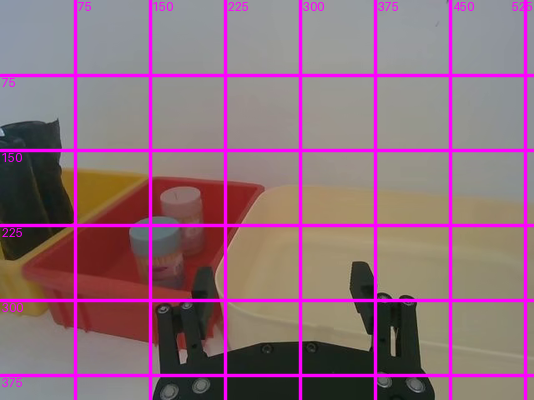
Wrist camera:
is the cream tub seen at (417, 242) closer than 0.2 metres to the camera no
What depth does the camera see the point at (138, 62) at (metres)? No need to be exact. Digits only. 0.51
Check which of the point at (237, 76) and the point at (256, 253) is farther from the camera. point at (237, 76)
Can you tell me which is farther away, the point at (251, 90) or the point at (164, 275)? point at (251, 90)
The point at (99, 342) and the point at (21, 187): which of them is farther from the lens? point at (21, 187)
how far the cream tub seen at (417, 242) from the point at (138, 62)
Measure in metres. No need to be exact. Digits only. 0.49
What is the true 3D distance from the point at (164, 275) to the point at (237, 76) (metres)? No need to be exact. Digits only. 0.30
